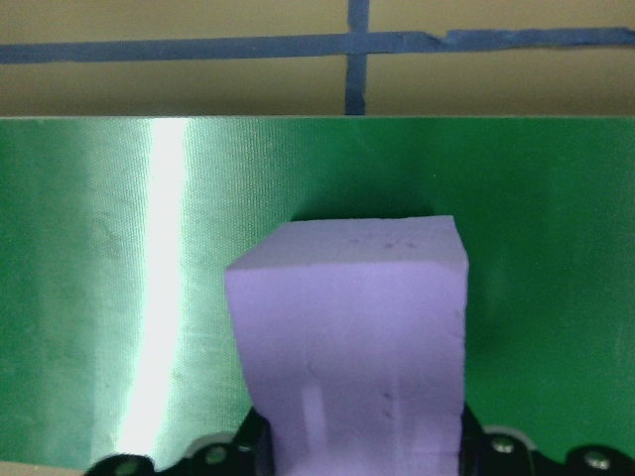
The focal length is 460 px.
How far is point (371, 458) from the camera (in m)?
0.120
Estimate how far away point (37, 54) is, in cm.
24.4
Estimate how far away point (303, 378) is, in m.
0.117
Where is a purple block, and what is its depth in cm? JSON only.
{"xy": [347, 307], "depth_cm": 11.2}
